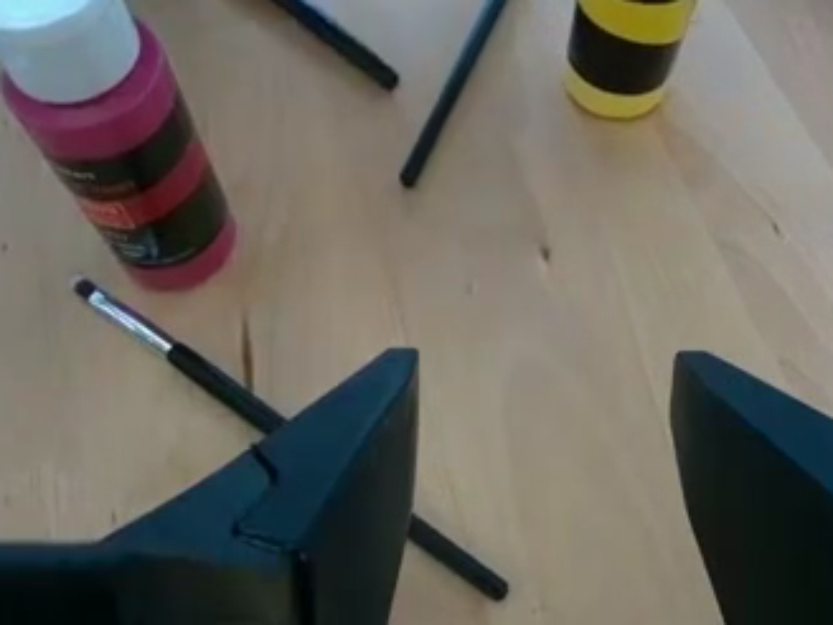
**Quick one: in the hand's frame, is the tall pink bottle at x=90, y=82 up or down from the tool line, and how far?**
Up: 1.2 inches.

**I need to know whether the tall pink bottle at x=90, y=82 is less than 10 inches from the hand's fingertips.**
Yes.

